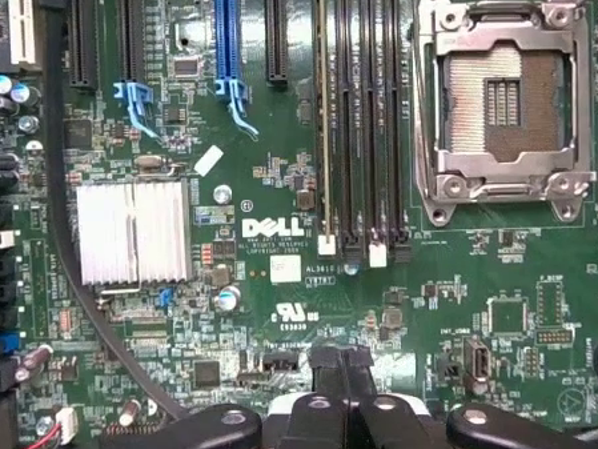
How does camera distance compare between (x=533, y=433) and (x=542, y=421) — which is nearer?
(x=533, y=433)

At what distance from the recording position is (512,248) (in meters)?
0.23

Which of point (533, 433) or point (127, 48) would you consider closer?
point (533, 433)

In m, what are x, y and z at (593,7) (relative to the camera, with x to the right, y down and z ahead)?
(0.127, -0.094, 0.217)

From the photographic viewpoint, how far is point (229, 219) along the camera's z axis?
0.23 meters

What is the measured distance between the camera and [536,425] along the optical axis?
0.325 feet

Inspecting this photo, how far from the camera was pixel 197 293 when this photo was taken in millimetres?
230

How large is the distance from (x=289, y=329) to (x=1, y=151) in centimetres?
14.6

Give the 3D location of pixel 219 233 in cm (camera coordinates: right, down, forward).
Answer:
(-3.4, 0.4, 22.8)

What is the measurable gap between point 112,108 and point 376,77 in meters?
0.11

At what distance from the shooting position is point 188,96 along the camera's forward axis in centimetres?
22.4

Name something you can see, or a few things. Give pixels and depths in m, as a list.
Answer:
- silver heatsink (133, 232): 0.220 m
- open processor socket (502, 107): 0.219 m

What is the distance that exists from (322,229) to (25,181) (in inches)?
5.11

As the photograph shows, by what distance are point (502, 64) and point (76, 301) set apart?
209mm

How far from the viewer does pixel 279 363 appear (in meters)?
0.23

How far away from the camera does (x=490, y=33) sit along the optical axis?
0.21 metres

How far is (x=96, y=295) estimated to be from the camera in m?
0.23

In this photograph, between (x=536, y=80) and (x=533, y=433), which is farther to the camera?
(x=536, y=80)
